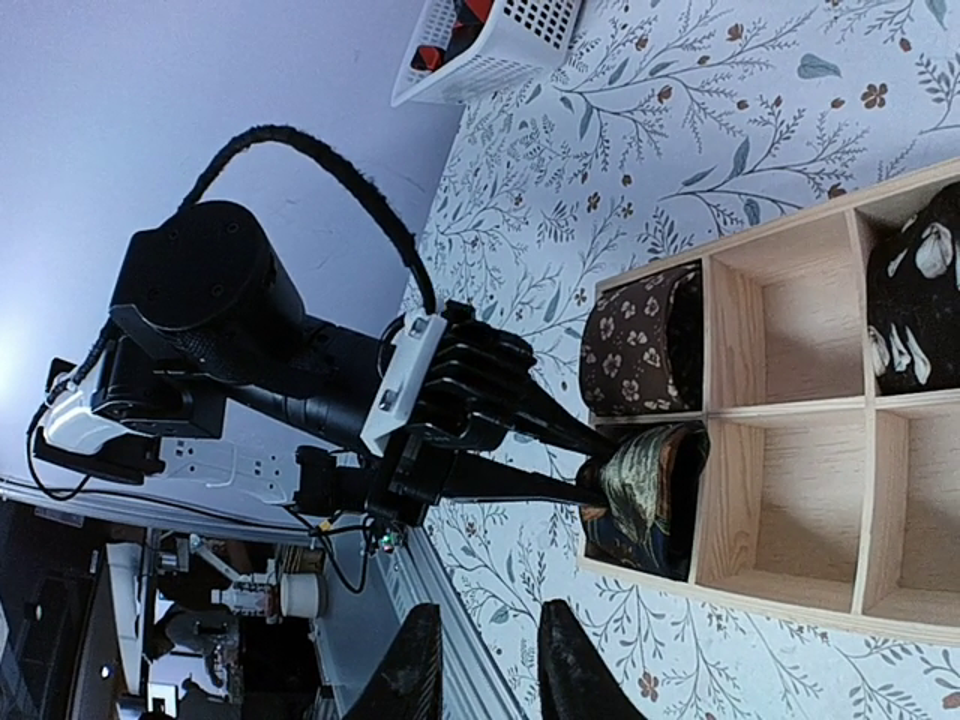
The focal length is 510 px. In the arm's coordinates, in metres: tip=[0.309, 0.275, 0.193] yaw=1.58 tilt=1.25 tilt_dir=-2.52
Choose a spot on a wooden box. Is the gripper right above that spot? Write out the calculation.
Wooden box: at (828, 509)
Going straight down, the gripper lands at: (844, 558)
Gap right in the image: about -0.005 m
Gap up in the image: about 0.024 m
Image right, in the arm's axes = (cos(yaw), sin(yaw)) = (cos(1.58), sin(1.58)) = (-0.009, 1.000)
Image up, in the arm's axes = (-sin(yaw), cos(yaw)) = (-1.000, -0.009)
Move = gap right * image right + gap up * image up = -0.005 * (-0.009, 1.000) + 0.024 * (-1.000, -0.009) = (-0.024, -0.005) m
Target = tip + move = (0.309, 0.275) + (-0.024, -0.005) = (0.285, 0.270) m
Length of the move = sqrt((-0.024)^2 + (-0.005)^2) = 0.025 m
Lined up (within 0.02 m)? 0.025 >= 0.02, so no
